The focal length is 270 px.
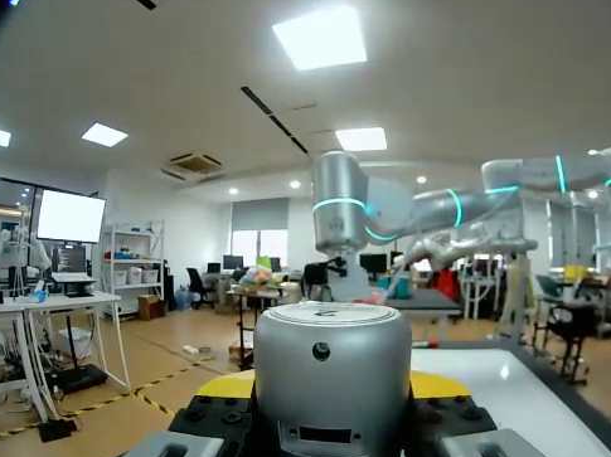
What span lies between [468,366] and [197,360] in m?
2.543

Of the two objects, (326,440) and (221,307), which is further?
(221,307)

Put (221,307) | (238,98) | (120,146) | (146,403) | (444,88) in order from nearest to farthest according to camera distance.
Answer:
(146,403) < (444,88) < (238,98) < (120,146) < (221,307)

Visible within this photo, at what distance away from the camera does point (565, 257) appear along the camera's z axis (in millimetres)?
2907

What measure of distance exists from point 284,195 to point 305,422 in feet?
18.079

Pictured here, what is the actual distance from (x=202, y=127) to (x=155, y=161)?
149.0cm

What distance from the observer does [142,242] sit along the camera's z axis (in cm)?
433.7

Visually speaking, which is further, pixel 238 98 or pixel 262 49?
pixel 238 98

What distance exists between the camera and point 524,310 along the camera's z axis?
162.6 cm

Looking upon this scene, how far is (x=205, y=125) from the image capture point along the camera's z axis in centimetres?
294.1

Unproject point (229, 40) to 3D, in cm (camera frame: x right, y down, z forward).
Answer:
(-62.4, -146.1, 163.2)

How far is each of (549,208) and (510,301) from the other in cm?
315.9

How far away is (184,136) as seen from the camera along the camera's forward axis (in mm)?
3152

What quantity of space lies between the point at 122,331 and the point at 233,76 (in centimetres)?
336.6

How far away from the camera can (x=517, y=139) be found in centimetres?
246.9

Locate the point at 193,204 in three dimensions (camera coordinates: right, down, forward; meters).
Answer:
(-2.417, -0.555, 5.389)

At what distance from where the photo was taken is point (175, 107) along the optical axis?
2.463 meters

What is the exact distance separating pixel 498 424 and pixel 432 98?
9.014 feet

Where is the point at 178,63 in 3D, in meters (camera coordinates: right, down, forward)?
(-1.129, -1.441, 1.789)

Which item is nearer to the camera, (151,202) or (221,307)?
(151,202)

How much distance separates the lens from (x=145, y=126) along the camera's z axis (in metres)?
2.732

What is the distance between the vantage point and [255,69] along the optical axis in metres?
2.025

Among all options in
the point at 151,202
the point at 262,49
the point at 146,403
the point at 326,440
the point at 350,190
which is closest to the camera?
the point at 326,440
